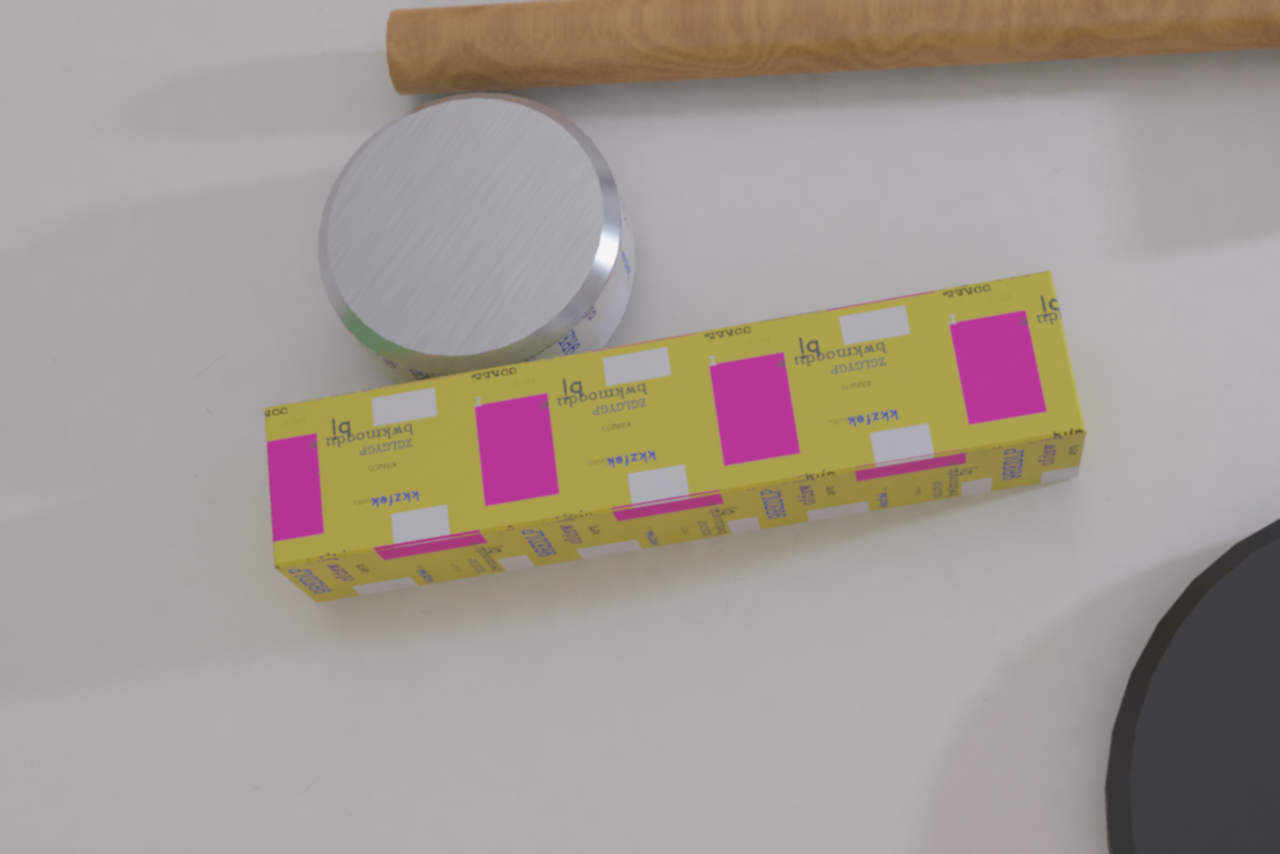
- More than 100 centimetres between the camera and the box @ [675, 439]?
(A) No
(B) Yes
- (A) No
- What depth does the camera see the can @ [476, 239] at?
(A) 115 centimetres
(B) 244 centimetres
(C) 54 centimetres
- (C) 54 centimetres
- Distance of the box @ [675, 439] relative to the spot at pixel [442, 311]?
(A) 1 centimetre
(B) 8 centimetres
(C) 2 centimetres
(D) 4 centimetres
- (B) 8 centimetres
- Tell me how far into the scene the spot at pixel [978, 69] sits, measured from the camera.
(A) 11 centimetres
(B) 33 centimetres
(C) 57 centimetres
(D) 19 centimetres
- (C) 57 centimetres
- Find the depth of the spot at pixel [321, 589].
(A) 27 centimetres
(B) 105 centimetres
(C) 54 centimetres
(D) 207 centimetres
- (C) 54 centimetres
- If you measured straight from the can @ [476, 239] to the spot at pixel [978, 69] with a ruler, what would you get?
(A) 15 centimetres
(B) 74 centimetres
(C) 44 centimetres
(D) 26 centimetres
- (A) 15 centimetres
